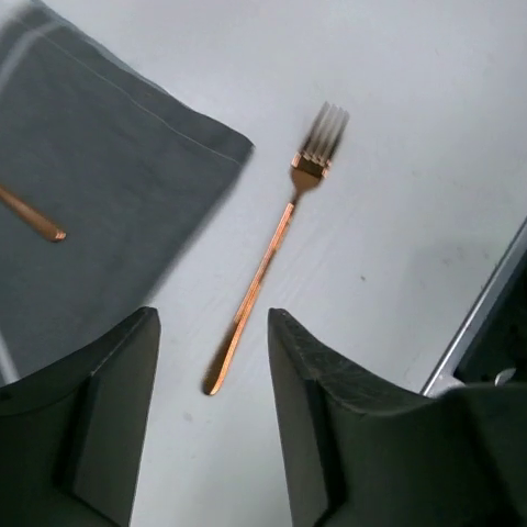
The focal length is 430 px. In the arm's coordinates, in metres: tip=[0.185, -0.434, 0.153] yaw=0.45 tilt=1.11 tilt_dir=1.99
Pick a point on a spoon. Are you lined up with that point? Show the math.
Spoon: pixel (18, 205)
Going straight down, the gripper lands at: (208, 340)
Error right in the picture ~ -0.127 m
Error up in the picture ~ 0.088 m
Picture right, in the arm's axes = (cos(yaw), sin(yaw)) = (cos(0.45), sin(0.45)) = (0.900, 0.435)
Picture up, in the arm's axes = (-sin(yaw), cos(yaw)) = (-0.435, 0.900)
Move = error right * picture right + error up * picture up = -0.127 * (0.900, 0.435) + 0.088 * (-0.435, 0.900) = (-0.153, 0.024) m
New position = tip + move = (0.185, -0.434) + (-0.153, 0.024) = (0.032, -0.410) m
Distance to move = sqrt((-0.153)**2 + 0.024**2) = 0.155 m
Lined up (within 0.02 m)? 0.155 >= 0.02, so no
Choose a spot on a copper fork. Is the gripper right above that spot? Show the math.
Copper fork: pixel (313, 159)
Going straight down, the gripper lands at: (208, 340)
Error right in the picture ~ 0.075 m
Error up in the picture ~ 0.126 m
Picture right, in the arm's axes = (cos(yaw), sin(yaw)) = (cos(0.45), sin(0.45)) = (0.900, 0.435)
Picture up, in the arm's axes = (-sin(yaw), cos(yaw)) = (-0.435, 0.900)
Move = error right * picture right + error up * picture up = 0.075 * (0.900, 0.435) + 0.126 * (-0.435, 0.900) = (0.013, 0.146) m
New position = tip + move = (0.185, -0.434) + (0.013, 0.146) = (0.198, -0.288) m
Distance to move = sqrt(0.013**2 + 0.146**2) = 0.147 m
Lined up (within 0.02 m)? 0.147 >= 0.02, so no
